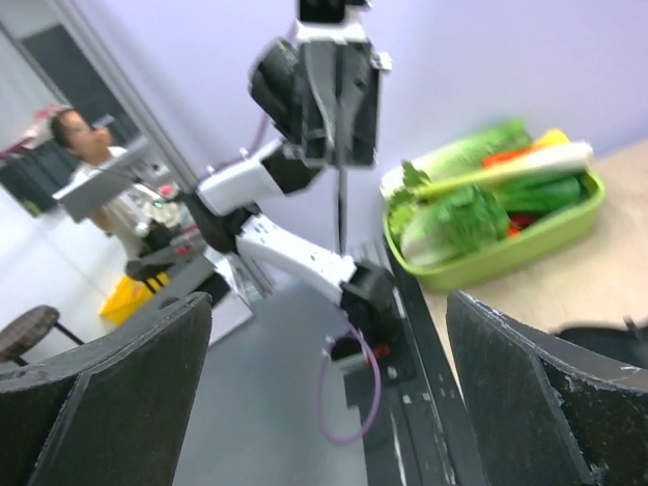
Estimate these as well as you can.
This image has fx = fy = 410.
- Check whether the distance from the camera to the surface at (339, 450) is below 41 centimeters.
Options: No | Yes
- No
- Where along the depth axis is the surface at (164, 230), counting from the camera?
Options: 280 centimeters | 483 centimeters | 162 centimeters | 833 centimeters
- 162 centimeters
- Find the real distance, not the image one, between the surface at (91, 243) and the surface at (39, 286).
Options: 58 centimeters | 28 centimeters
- 58 centimeters
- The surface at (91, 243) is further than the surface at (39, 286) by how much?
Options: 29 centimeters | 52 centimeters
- 52 centimeters
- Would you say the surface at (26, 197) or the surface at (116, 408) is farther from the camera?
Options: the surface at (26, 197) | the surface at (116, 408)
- the surface at (26, 197)
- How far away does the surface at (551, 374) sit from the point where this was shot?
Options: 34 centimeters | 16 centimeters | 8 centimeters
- 8 centimeters
